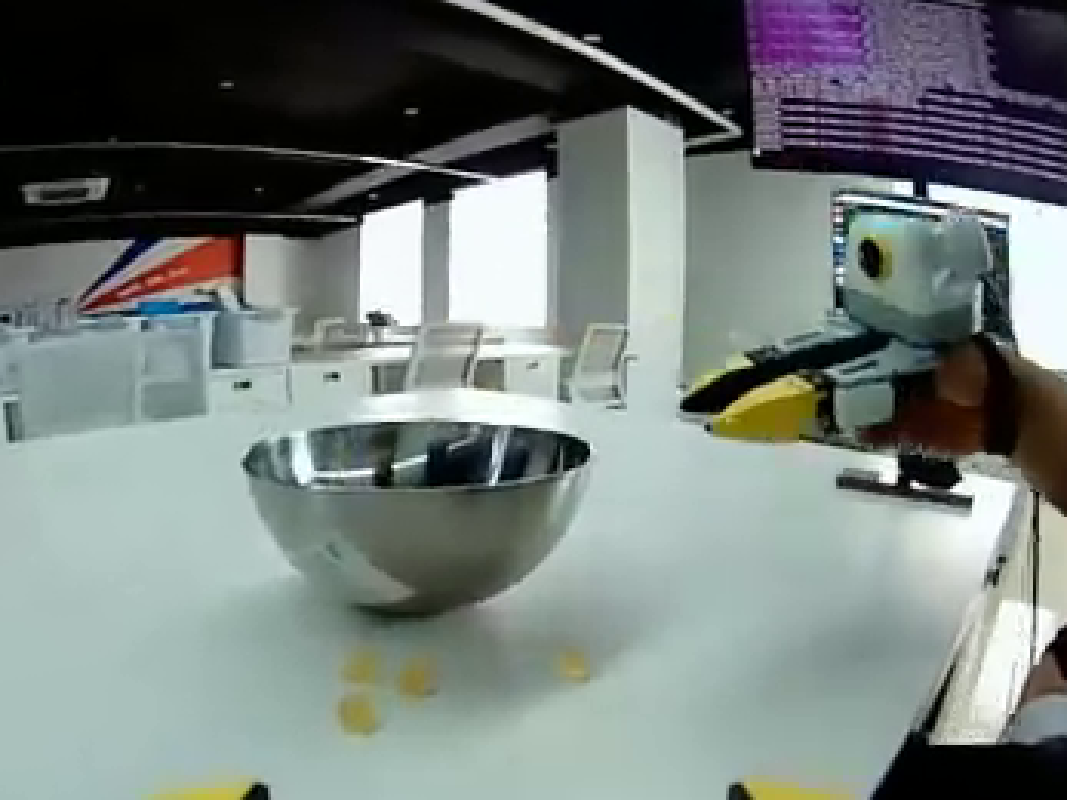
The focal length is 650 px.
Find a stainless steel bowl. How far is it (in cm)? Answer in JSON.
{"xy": [407, 515], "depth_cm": 28.7}
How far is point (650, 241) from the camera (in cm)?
443.1
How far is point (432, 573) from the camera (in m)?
0.306
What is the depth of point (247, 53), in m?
3.169
